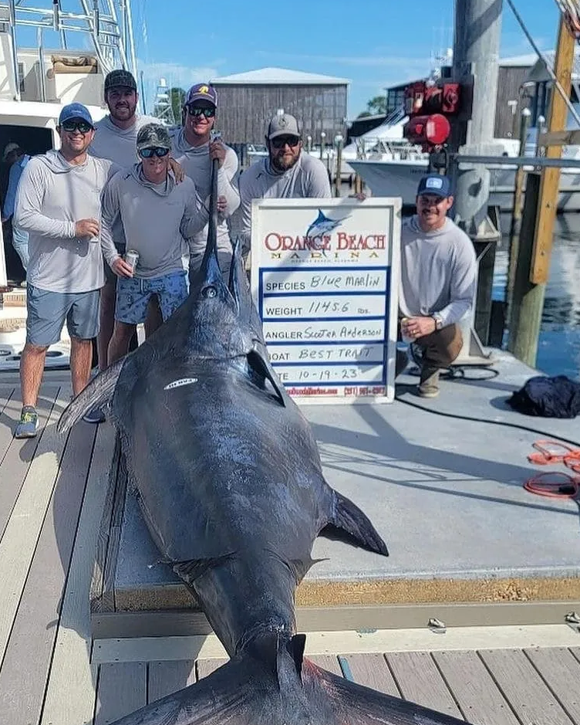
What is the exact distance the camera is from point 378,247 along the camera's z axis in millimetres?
4804

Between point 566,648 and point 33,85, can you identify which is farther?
point 33,85

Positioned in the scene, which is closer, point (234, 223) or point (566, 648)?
point (566, 648)

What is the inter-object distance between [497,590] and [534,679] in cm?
35

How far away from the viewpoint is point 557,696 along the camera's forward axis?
7.96 ft

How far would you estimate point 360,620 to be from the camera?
9.05ft

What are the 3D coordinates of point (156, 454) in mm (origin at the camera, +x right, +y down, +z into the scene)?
(-451, 310, 2771)

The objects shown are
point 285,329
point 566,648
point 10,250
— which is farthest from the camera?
point 10,250

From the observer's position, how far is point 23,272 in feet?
27.1

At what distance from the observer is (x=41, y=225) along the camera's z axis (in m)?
4.28

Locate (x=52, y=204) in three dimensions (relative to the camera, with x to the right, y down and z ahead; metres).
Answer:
(-1.25, -0.83, 4.36)

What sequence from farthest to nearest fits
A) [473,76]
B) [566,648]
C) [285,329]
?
[473,76] → [285,329] → [566,648]

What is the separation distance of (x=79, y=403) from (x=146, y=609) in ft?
4.69

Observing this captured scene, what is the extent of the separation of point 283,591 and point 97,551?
1141 mm

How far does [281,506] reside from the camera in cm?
242

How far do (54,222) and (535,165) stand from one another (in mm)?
3171

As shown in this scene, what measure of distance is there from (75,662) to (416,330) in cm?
283

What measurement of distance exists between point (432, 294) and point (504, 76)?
39.7m

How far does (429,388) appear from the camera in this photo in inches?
193

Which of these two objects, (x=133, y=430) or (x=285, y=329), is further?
(x=285, y=329)

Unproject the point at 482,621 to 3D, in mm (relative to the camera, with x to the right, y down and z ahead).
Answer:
(657, 885, 2797)

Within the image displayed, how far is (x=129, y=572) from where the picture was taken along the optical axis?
9.07 ft

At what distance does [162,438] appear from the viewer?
280 centimetres
